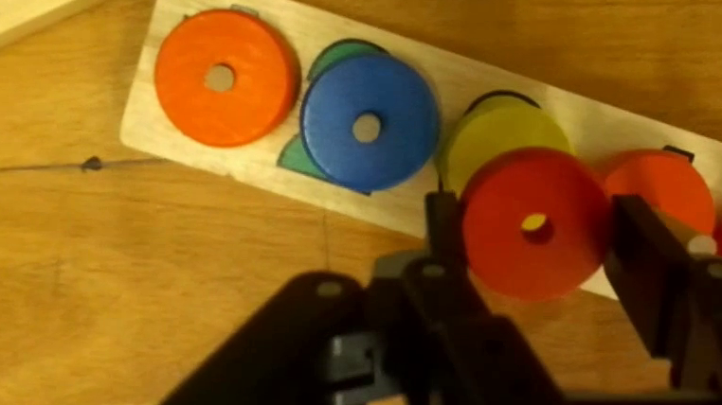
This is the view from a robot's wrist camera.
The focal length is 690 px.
If the orange disc located at (229, 112) stays put, which way does the wooden board located at (608, 131) go to reach it, right or left? left
With the gripper camera view in mind, would the orange disc located at (229, 112) be wider than 2 centimetres? Yes or no? yes
Is the blue disc located at (372, 85) narrow enough to fit in the gripper, which opens to 7 centimetres? Yes or no? yes
